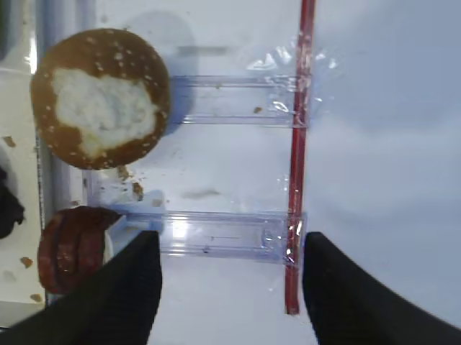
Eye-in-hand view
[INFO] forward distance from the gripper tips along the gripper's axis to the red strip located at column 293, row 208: 142 mm
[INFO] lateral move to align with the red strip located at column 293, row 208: 49 mm right
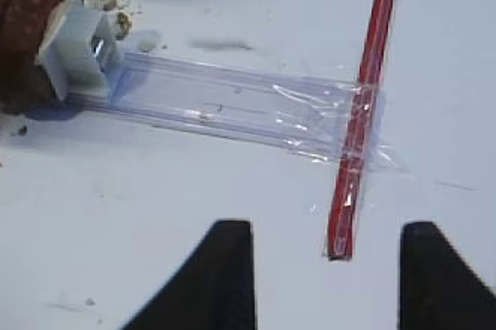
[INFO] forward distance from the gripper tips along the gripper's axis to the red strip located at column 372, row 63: 236 mm
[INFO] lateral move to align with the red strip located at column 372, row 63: 24 mm right
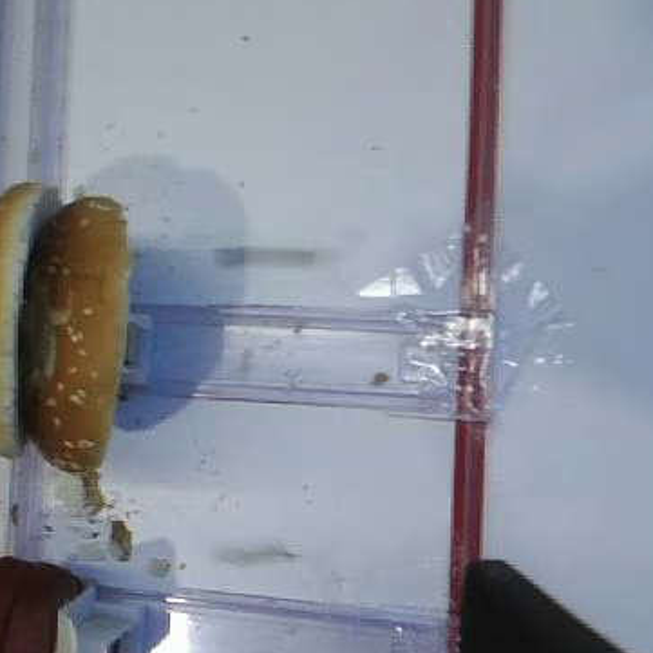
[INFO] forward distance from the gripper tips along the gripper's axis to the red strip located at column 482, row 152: 225 mm
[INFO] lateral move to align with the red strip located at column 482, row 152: 95 mm right
